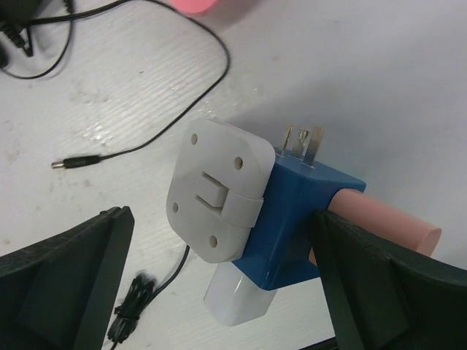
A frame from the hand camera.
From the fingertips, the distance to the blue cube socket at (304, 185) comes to 4 centimeters.
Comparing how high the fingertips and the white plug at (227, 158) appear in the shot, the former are lower.
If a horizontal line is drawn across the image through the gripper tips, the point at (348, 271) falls below it.
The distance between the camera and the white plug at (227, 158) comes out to 15 centimeters.
